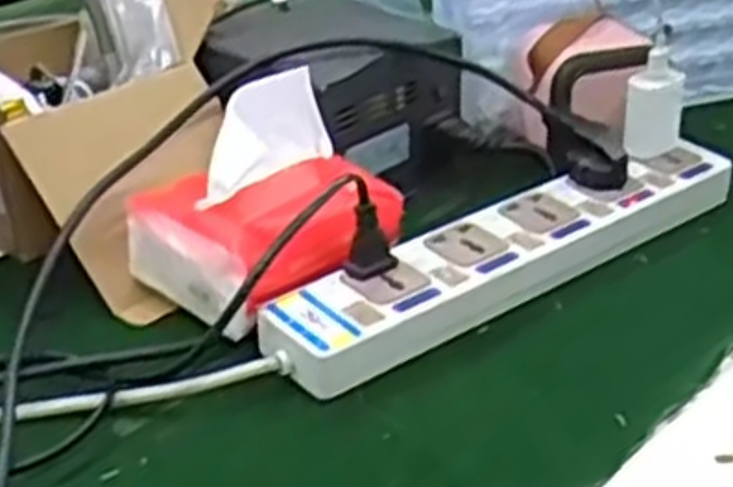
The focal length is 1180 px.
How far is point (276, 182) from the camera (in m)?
0.574
